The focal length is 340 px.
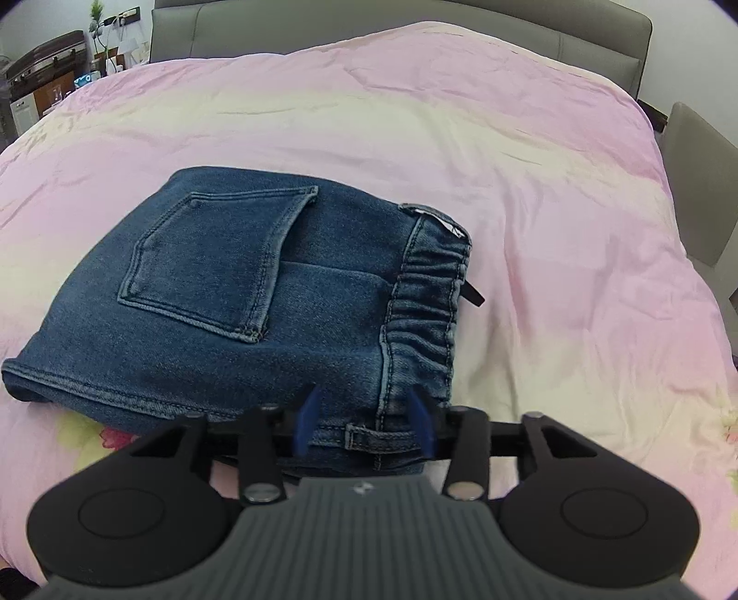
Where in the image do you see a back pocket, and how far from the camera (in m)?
(216, 258), 0.215 m

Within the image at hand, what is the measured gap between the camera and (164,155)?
0.395m

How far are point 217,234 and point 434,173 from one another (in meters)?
0.269

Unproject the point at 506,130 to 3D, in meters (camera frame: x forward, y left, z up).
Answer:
(0.497, -0.238, 0.309)

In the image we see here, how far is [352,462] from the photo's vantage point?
13.5 centimetres

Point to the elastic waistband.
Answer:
(425, 314)

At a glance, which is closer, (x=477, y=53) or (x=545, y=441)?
(x=545, y=441)

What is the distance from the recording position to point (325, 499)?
55 mm

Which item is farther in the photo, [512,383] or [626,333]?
[626,333]

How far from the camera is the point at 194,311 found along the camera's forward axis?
0.189 m

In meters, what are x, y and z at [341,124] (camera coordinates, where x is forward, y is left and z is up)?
(0.454, 0.038, 0.275)

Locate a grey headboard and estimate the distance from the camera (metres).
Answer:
(415, 18), 0.734 metres

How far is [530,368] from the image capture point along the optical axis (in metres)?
0.224

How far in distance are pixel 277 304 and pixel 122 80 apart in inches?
40.64

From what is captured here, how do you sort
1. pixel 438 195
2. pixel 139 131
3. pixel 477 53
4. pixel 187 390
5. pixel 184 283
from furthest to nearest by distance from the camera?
1. pixel 477 53
2. pixel 139 131
3. pixel 438 195
4. pixel 184 283
5. pixel 187 390

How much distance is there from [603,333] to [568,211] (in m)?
0.181

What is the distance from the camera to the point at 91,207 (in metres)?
0.323

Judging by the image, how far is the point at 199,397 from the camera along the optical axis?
0.144 m

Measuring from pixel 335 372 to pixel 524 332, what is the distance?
0.539 feet

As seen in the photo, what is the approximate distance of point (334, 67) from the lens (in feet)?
2.130
